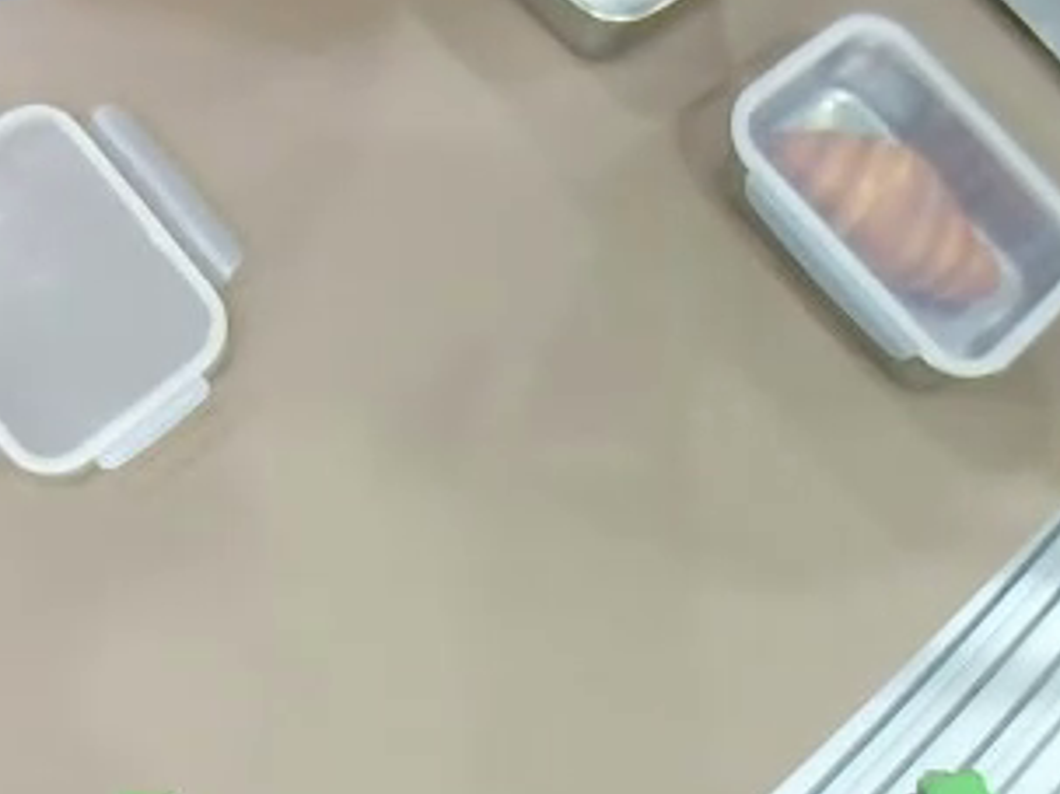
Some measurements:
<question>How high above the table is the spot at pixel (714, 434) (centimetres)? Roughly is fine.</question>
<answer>0</answer>
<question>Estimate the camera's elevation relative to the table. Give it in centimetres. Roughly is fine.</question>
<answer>59</answer>
